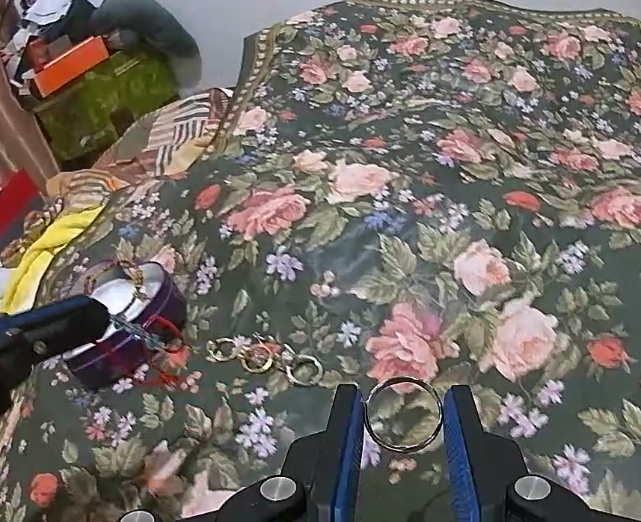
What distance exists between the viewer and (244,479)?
0.221 metres

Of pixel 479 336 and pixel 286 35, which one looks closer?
pixel 479 336

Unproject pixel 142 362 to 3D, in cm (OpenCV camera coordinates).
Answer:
(-12.7, 6.8, 30.3)

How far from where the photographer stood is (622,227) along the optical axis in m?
0.227

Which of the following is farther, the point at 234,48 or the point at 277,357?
the point at 234,48

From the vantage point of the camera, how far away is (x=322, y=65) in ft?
2.295

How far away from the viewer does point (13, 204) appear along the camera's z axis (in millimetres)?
1098

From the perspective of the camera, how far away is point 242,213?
14.09 inches

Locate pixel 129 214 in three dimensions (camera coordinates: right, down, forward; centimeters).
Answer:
(-19.7, -4.8, 44.4)

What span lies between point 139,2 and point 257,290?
64.01 inches

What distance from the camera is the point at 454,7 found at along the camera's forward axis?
728 mm

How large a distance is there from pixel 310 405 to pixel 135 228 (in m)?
0.274

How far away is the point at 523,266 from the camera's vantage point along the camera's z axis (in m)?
0.257

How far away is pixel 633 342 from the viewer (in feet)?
0.536

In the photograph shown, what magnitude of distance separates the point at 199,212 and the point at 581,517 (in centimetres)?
37.5

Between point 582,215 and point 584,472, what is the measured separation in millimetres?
194

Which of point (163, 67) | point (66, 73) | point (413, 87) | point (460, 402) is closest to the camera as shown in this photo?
point (460, 402)

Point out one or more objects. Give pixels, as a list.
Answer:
- ring (404, 412)
